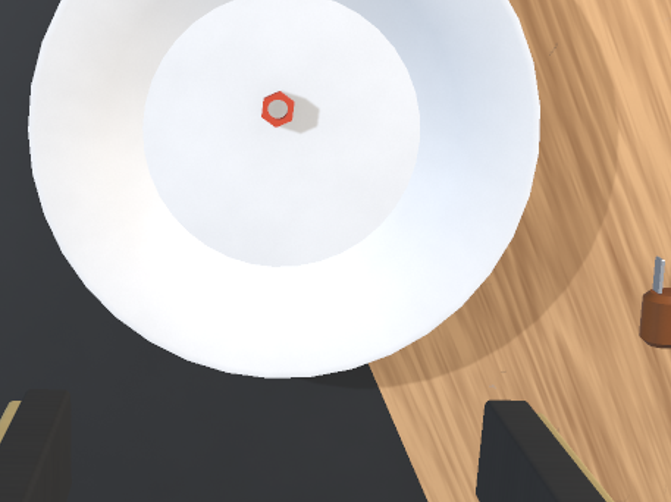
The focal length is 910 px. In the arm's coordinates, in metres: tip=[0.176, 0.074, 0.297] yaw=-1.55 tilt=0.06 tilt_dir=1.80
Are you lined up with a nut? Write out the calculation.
Nut: pixel (281, 119)
Spot straight below the gripper: (273, 147)
Error right in the image: about 0.002 m
Error up in the image: about 0.013 m
Image right, in the arm's axes = (cos(yaw), sin(yaw)) = (cos(-1.55), sin(-1.55)) = (0.021, -1.000)
Image up, in the arm's axes = (-sin(yaw), cos(yaw)) = (1.000, 0.021)
Move = error right * image right + error up * image up = 0.002 * (0.021, -1.000) + 0.013 * (1.000, 0.021) = (0.013, -0.002) m
New position = tip + move = (0.176, 0.074) + (0.013, -0.002) = (0.189, 0.072) m
Length of the move = sqrt(0.013^2 + (-0.002)^2) = 0.013 m
Lined up (within 0.02 m)? 0.013 < 0.02, so yes
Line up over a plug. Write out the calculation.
Plug: pixel (670, 310)
Spot straight below the gripper: (273, 147)
Error right in the image: about 0.169 m
Error up in the image: about -0.061 m
Image right, in the arm's axes = (cos(yaw), sin(yaw)) = (cos(-1.55), sin(-1.55)) = (0.021, -1.000)
Image up, in the arm's axes = (-sin(yaw), cos(yaw)) = (1.000, 0.021)
Move = error right * image right + error up * image up = 0.169 * (0.021, -1.000) + (-0.061) * (1.000, 0.021) = (-0.057, -0.170) m
New position = tip + move = (0.176, 0.074) + (-0.057, -0.170) = (0.119, -0.096) m
Length of the move = sqrt((-0.057)^2 + (-0.170)^2) = 0.179 m
Already lined up (within 0.02 m)? 0.179 >= 0.02, so no
